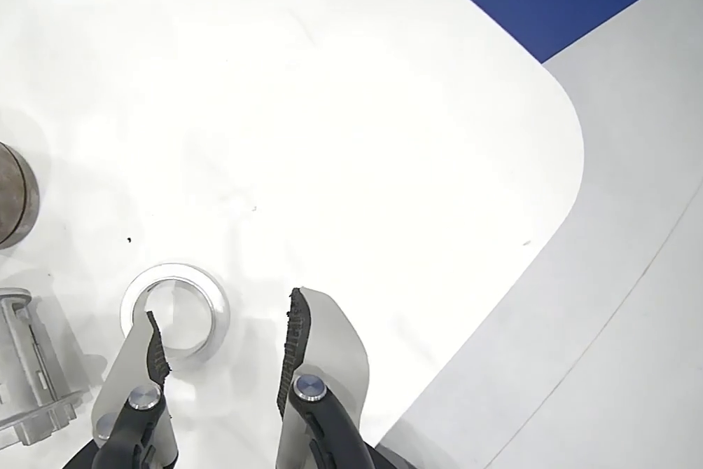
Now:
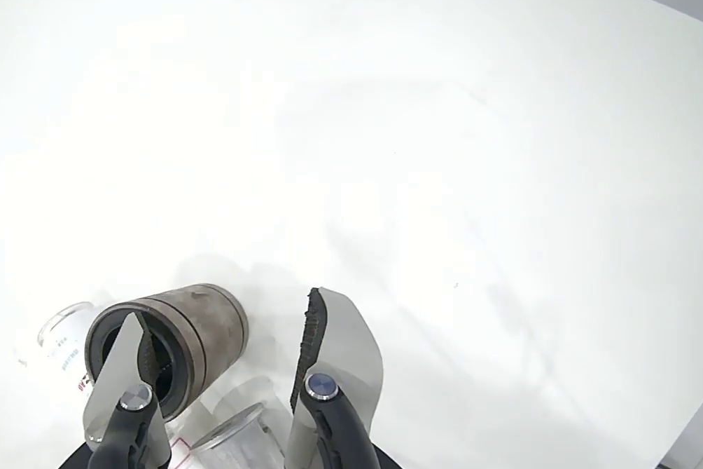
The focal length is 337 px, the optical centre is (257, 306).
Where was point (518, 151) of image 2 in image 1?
[338, 96]
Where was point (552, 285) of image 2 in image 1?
[343, 228]
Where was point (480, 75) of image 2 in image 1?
[322, 16]
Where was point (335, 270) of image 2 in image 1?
[146, 163]
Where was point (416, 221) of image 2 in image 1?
[237, 133]
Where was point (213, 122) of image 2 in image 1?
out of view
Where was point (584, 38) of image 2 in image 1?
[414, 17]
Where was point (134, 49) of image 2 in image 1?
out of view
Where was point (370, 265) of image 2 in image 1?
[183, 166]
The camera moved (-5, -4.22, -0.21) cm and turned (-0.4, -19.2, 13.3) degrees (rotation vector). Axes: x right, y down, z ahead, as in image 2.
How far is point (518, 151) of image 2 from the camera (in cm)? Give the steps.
In image 1: (338, 96)
Lens distortion: too large to triangulate
Depth ≈ 13.2 cm
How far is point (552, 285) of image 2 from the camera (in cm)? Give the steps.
In image 1: (343, 228)
Lens distortion: too large to triangulate
Depth ≈ 13.7 cm
